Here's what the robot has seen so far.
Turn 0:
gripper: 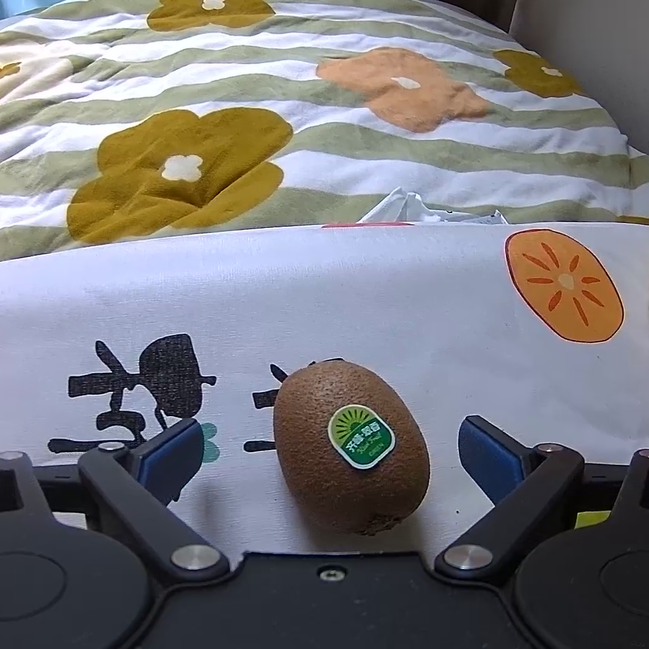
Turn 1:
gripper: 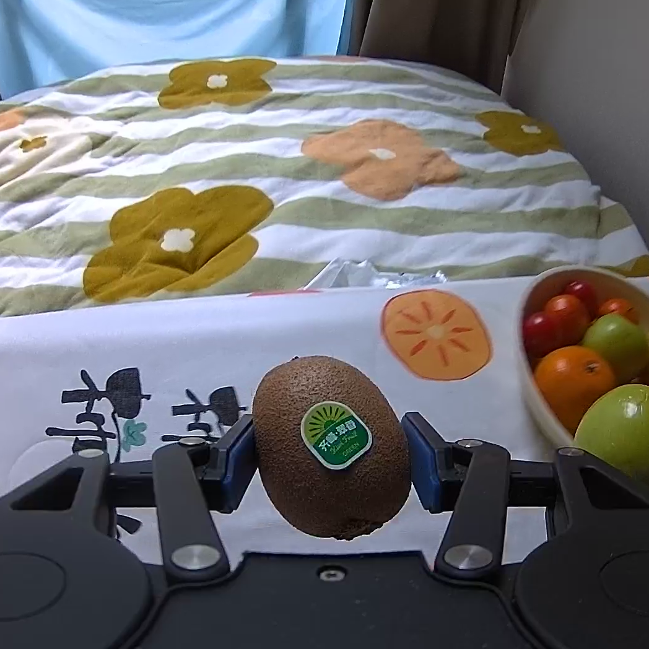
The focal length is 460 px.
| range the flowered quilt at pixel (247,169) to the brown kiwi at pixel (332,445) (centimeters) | 69.0 |
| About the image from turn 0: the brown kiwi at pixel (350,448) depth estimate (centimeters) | 13.7 |
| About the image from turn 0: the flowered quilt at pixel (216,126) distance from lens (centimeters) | 54.9 |
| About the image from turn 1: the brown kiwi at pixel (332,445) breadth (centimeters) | 4.4 |
